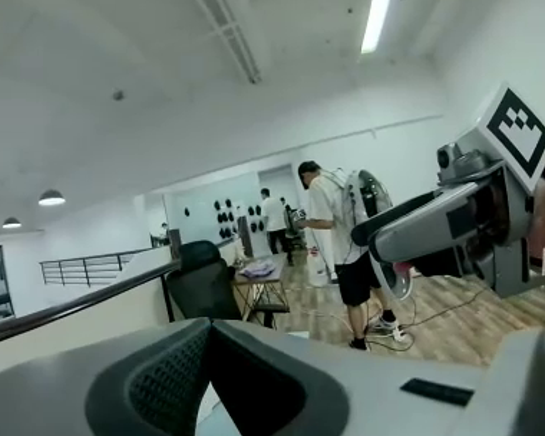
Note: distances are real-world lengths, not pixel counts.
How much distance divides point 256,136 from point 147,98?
199.6cm

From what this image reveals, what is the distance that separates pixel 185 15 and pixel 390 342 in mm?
3984

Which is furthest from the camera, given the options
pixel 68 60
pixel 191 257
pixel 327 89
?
pixel 327 89

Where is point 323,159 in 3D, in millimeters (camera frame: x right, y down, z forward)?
(795, -874, 3356)

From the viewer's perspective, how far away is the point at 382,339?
2.004 meters

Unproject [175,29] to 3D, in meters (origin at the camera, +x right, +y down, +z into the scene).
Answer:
(-0.980, -2.265, 1.884)

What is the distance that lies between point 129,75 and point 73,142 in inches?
86.42

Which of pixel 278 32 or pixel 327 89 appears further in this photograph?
pixel 327 89

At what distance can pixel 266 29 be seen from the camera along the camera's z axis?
2.275 meters

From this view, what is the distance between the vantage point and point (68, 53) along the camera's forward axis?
140.2 cm

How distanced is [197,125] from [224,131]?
1.749ft

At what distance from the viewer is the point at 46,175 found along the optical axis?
3.306 m

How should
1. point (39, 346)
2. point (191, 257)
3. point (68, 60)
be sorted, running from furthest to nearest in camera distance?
point (68, 60) → point (191, 257) → point (39, 346)

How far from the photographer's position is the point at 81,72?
1.763m

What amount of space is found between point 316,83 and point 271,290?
10.888 feet

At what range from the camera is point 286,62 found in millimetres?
3095

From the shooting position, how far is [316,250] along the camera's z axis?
3660 millimetres

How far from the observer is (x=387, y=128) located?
10.463ft

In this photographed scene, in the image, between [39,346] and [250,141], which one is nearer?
[39,346]

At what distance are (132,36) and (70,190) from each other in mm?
4152

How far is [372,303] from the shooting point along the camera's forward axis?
255.2 cm

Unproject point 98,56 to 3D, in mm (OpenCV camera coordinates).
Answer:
(-1989, -2061, 1699)
